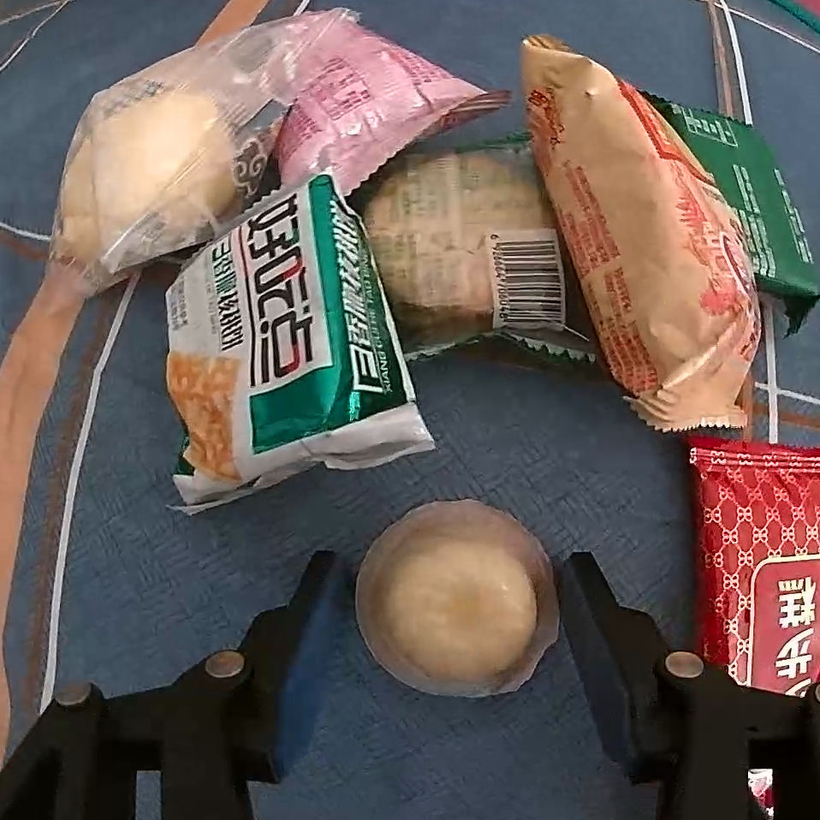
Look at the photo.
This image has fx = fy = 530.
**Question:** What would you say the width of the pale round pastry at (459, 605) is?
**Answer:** I'd put it at 2.8 cm.

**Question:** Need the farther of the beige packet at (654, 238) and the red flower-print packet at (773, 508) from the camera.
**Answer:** Looks like the red flower-print packet.

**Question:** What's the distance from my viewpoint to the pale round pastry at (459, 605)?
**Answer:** I'd estimate 8.9 cm.

